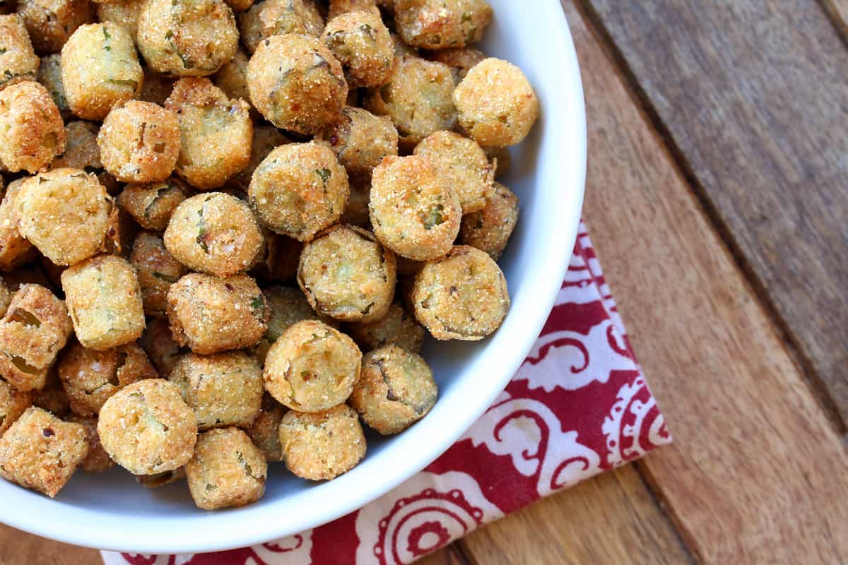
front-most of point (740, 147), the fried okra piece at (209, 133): the fried okra piece at (209, 133)
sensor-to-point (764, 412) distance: 318mm
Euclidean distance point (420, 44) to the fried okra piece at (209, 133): 48mm
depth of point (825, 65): 329mm
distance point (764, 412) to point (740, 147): 65mm
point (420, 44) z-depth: 270mm
